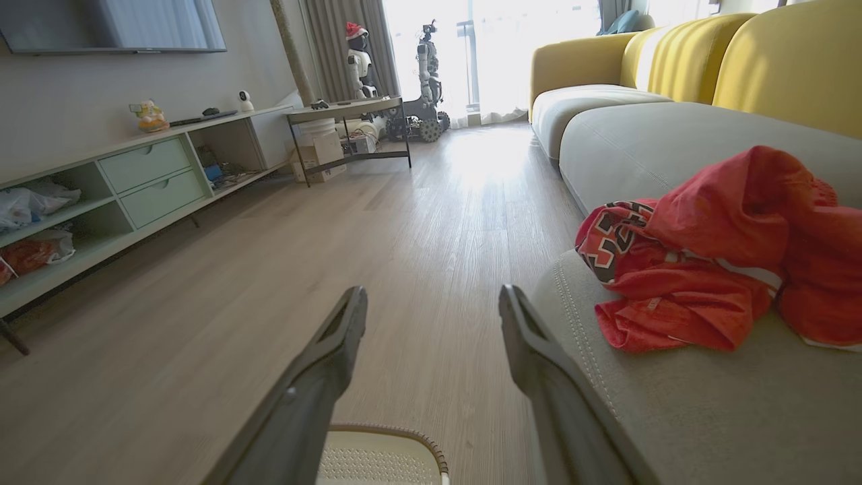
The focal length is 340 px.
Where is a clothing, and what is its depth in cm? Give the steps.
Location: (749, 234)
Edge pixels: (718, 163), (720, 348)
Apparent size = √((720 − 718)² + (348 − 163)²) = 185 px
Actual size ≈ 14.4 cm
Depth = focal length × actual size ÷ apparent size = 340 × 14.4 ÷ 185 = 26.5 cm
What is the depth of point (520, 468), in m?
0.556
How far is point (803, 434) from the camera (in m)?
0.203
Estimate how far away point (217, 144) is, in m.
2.184
